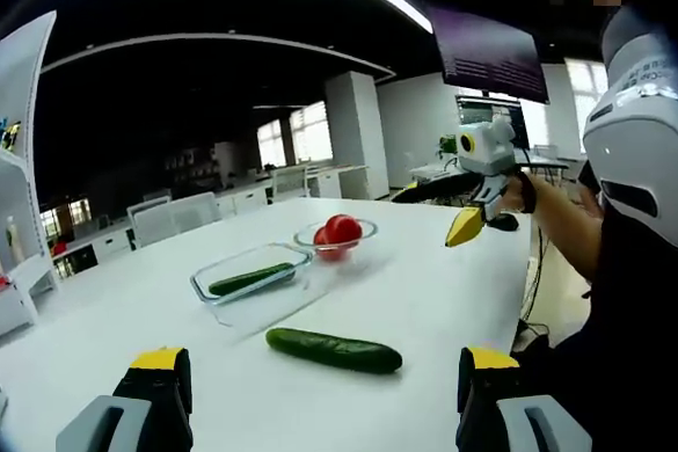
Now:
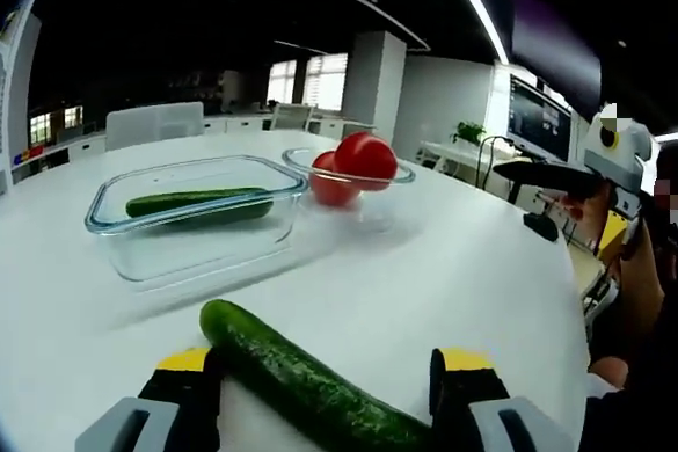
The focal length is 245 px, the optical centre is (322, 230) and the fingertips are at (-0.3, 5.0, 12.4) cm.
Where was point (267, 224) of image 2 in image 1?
[294, 282]
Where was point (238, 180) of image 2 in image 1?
[271, 260]
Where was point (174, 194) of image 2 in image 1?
[237, 276]
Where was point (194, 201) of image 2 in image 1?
[250, 278]
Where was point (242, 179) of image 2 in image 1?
[274, 259]
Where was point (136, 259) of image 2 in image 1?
[227, 314]
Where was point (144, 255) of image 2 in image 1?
[235, 311]
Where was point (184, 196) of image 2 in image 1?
[244, 277]
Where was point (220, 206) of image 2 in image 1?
[273, 279]
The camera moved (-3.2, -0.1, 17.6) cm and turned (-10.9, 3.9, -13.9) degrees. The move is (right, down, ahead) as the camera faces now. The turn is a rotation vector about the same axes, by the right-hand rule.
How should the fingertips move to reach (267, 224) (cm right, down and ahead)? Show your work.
Same point in image 1: (294, 282)
Lens distortion: small
Without the rotation = (294, 282) rotated by (10.9, -3.9, 13.9) degrees = (272, 225)
Parallax in x = 272 - 267 = 5 px, too small to triangulate
Estimated depth ~ 20.2 cm
Right of the camera ~ -4.7 cm
Down from the camera ~ -0.5 cm
From the fingertips = (right, down, depth) - fingertips = (-4.7, -0.5, 20.2) - (-0.3, 5.0, 12.4) = (-4.4, -5.5, 7.8) cm
Between the fingers? no
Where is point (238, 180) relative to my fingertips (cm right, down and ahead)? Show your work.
Same point in image 1: (271, 260)
Lens distortion: too large to triangulate
Estimated depth ~ 27.0 cm
Right of the camera ~ -9.9 cm
Down from the camera ~ -5.8 cm
From the fingertips = (right, down, depth) - fingertips = (-9.9, -5.8, 27.0) - (-0.3, 5.0, 12.4) = (-9.6, -10.8, 14.6) cm
Between the fingers? no
